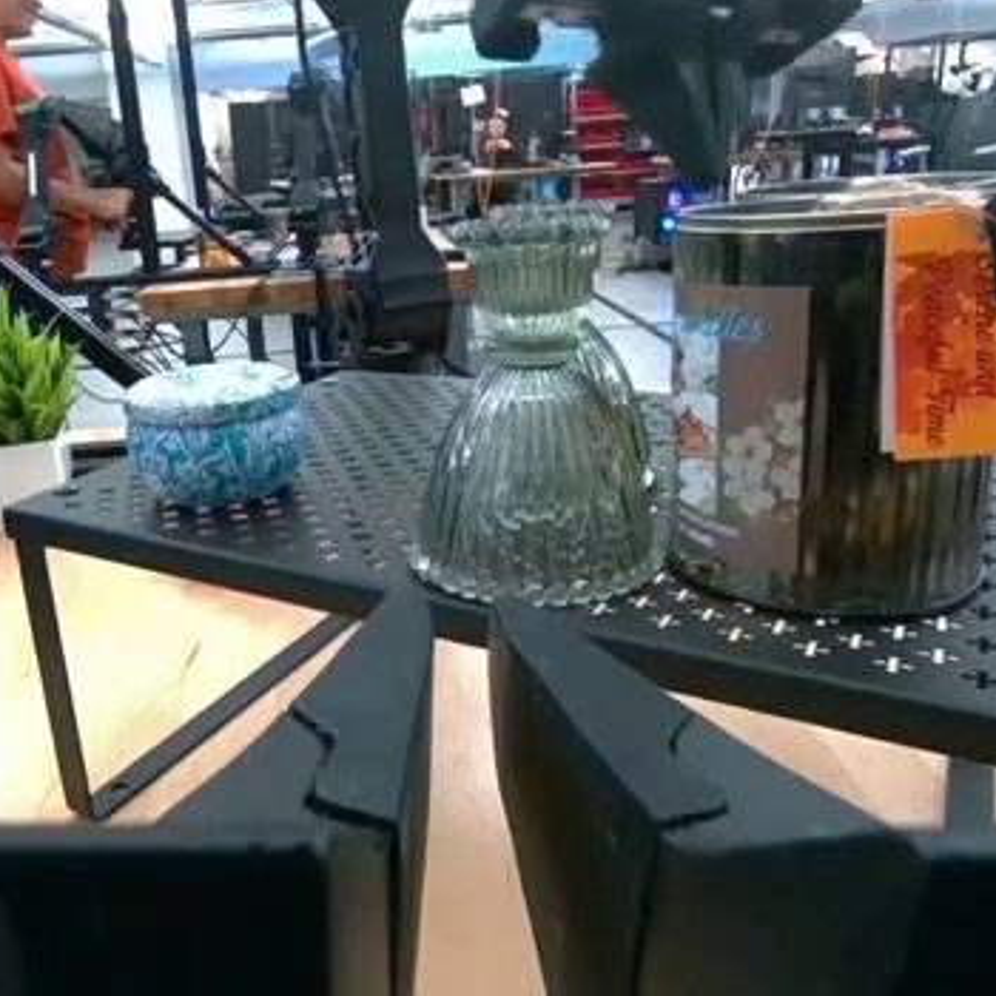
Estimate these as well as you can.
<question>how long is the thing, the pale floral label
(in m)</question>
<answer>0.065</answer>
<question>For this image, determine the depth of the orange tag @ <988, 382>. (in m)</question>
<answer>0.183</answer>
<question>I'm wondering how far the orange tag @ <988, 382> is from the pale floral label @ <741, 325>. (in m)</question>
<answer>0.049</answer>
